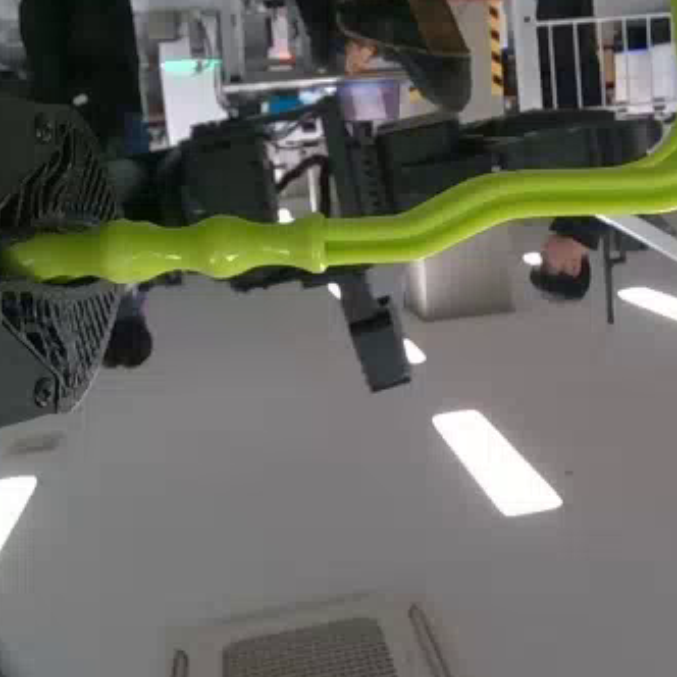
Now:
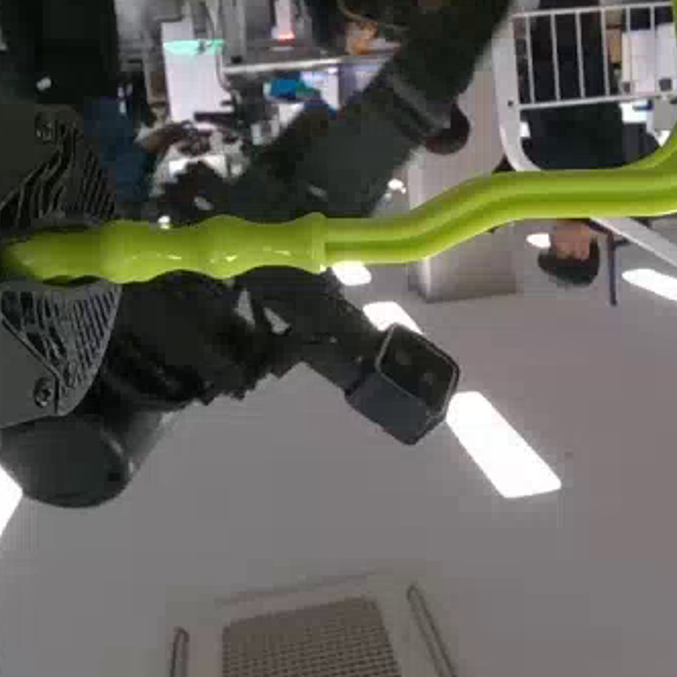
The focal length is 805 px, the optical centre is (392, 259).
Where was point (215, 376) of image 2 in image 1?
moved
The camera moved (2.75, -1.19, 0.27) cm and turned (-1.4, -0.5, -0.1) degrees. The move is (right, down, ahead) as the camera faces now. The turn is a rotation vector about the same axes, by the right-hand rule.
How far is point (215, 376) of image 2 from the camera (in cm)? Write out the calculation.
In image 1: it moved, so can't triangulate
Depth ≈ 32.0 cm
